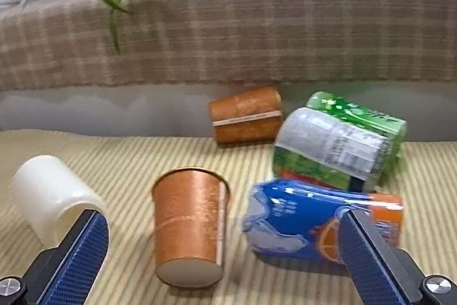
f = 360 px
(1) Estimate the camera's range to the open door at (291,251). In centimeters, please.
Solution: I'd need a view that shows the open door, and this one doesn't.
(2) Width across the orange paper cup at (189,223), please. In centimeters, please.
Solution: 5.5 centimeters
